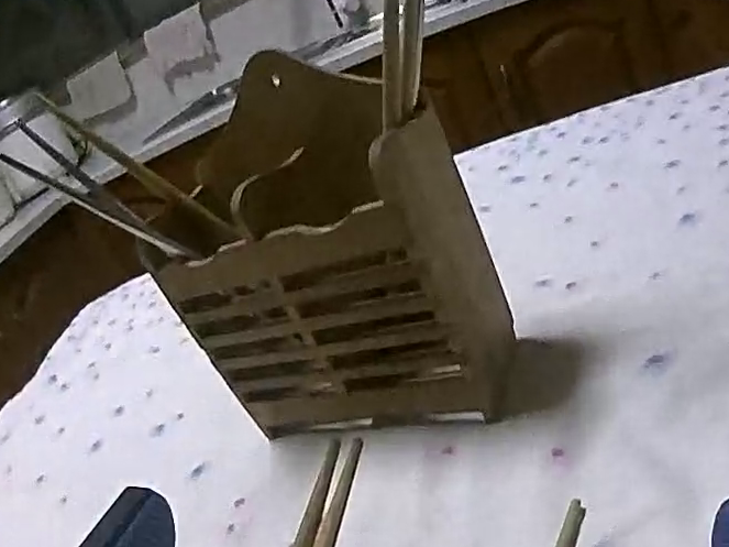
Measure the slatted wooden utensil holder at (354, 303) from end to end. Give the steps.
Real size ≈ 18.6 cm
Edge pixels: (246, 67), (381, 421)
Size in pixels = √((381 − 246)² + (421 − 67)²) = 379 px
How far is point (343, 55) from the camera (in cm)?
125.3
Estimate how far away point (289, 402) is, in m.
0.341
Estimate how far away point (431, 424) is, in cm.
32.0
